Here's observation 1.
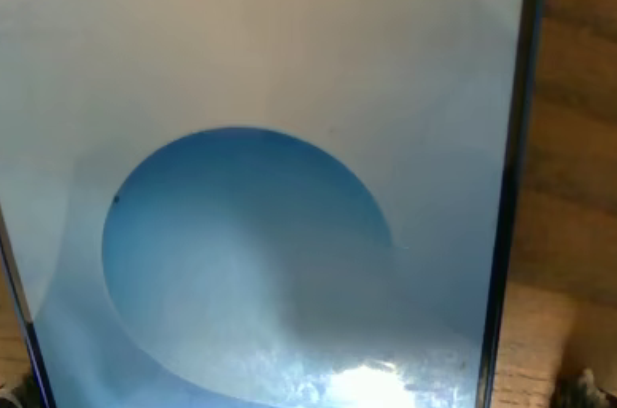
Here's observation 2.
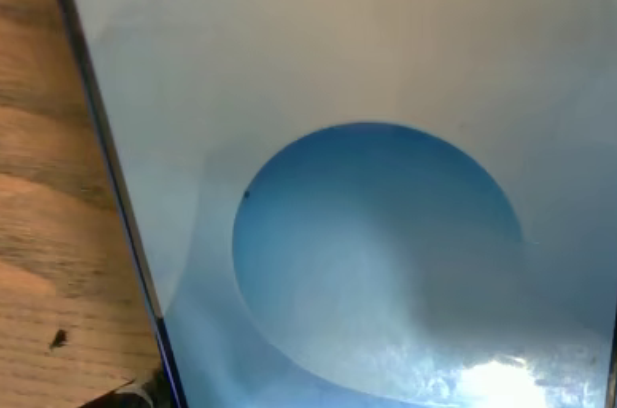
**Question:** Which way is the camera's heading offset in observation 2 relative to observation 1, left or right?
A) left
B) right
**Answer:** A)

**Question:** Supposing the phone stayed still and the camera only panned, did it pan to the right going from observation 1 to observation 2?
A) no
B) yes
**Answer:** A)

